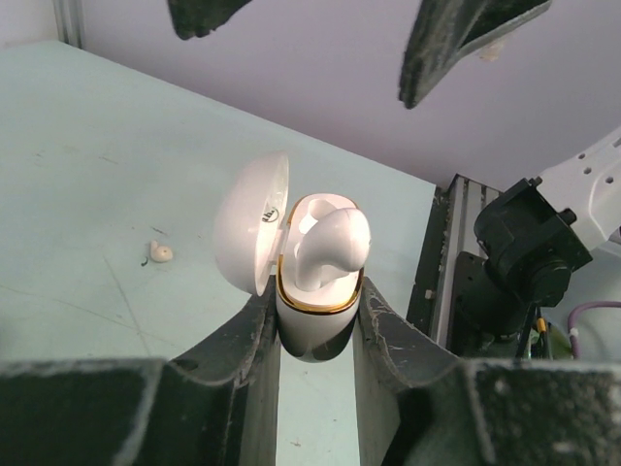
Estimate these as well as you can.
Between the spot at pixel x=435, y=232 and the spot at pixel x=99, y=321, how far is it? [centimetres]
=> Around 40.8 cm, point to point.
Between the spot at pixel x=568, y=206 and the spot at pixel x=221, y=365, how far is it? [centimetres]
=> Around 33.0 cm, point to point.
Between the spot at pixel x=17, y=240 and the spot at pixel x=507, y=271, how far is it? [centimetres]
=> Around 43.3 cm, point to point.
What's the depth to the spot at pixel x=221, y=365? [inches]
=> 2.9 in from the camera.
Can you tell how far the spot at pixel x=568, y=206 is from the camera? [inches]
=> 12.5 in, roughly.
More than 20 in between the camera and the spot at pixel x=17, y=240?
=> no
